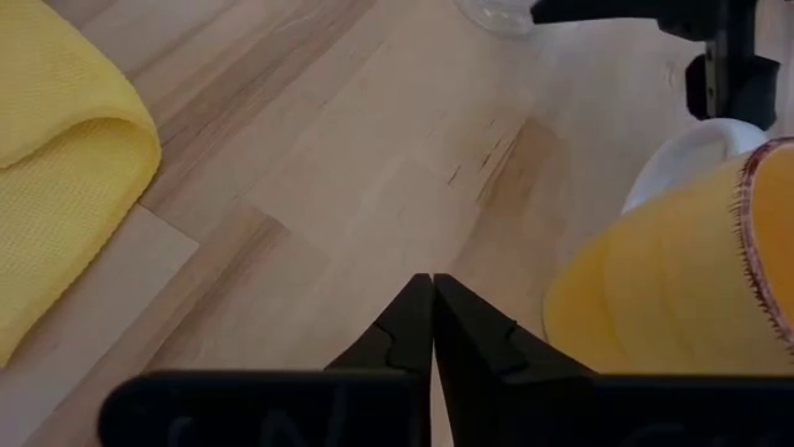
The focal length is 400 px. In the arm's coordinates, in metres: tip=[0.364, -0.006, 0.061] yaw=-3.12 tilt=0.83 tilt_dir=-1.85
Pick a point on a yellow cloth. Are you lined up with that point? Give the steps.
Yellow cloth: pixel (57, 162)
Where the gripper would land, going straight down: (376, 337)
Error right in the image ≈ -0.122 m
Error up in the image ≈ 0.053 m
Image right, in the arm's axes = (cos(yaw), sin(yaw)) = (cos(-3.12), sin(-3.12)) = (-1.000, -0.022)
Image up, in the arm's axes = (-sin(yaw), cos(yaw)) = (0.022, -1.000)
Move = error right * image right + error up * image up = -0.122 * (-1.000, -0.022) + 0.053 * (0.022, -1.000) = (0.123, -0.050) m
New position = tip + move = (0.364, -0.006) + (0.123, -0.050) = (0.487, -0.056) m
Length of the move = sqrt(0.123^2 + (-0.050)^2) = 0.133 m
Lined up (within 0.02 m)? 0.133 >= 0.02, so no
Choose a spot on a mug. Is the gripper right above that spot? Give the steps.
Mug: pixel (658, 286)
Where the gripper would land, going straight down: (376, 337)
Error right in the image ≈ 0.075 m
Error up in the image ≈ 0.008 m
Image right, in the arm's axes = (cos(yaw), sin(yaw)) = (cos(-3.12), sin(-3.12)) = (-1.000, -0.022)
Image up, in the arm's axes = (-sin(yaw), cos(yaw)) = (0.022, -1.000)
Move = error right * image right + error up * image up = 0.075 * (-1.000, -0.022) + 0.008 * (0.022, -1.000) = (-0.075, -0.010) m
New position = tip + move = (0.364, -0.006) + (-0.075, -0.010) = (0.289, -0.016) m
Length of the move = sqrt((-0.075)^2 + (-0.010)^2) = 0.076 m
Lined up (within 0.02 m)? 0.076 >= 0.02, so no
